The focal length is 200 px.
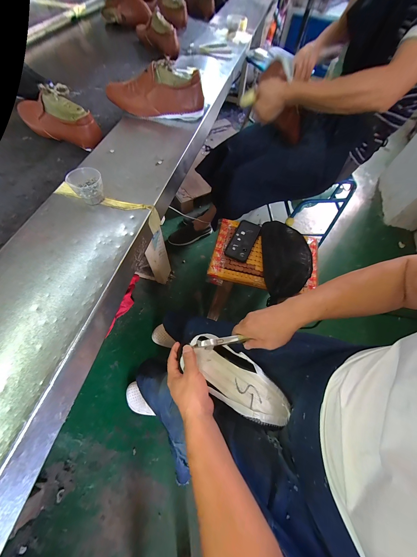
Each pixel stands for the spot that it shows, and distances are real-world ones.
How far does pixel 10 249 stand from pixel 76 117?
1.265 ft

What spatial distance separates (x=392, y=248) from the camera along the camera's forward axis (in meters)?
1.34

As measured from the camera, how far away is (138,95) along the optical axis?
0.56m

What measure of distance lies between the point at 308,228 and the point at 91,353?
1.50 meters

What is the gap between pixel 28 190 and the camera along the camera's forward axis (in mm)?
496

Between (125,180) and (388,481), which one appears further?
(125,180)

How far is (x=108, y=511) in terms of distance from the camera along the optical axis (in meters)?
0.72

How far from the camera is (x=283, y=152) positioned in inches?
31.47

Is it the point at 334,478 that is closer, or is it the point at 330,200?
the point at 334,478

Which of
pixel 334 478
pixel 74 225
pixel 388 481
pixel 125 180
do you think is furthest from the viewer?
pixel 125 180

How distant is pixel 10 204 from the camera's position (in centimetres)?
47.3

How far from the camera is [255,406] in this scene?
1.273 feet

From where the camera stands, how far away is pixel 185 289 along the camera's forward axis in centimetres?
113.8

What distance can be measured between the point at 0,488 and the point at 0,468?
0.069 ft

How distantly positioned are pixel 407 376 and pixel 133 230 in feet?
1.54

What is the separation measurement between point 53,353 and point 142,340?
72.7 centimetres

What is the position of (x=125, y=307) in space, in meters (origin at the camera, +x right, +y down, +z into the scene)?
(-0.430, 0.150, 1.043)

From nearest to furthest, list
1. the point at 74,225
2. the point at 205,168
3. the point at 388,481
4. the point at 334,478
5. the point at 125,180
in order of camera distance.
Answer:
the point at 388,481 < the point at 334,478 < the point at 74,225 < the point at 125,180 < the point at 205,168

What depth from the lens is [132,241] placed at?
15.59 inches

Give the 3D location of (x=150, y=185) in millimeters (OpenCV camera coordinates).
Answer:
(-134, -216, 466)

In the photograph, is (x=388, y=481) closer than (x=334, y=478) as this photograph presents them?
Yes

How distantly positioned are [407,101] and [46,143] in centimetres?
110.6

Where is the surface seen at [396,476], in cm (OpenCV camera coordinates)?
(18.0, 18.8, 19.2)
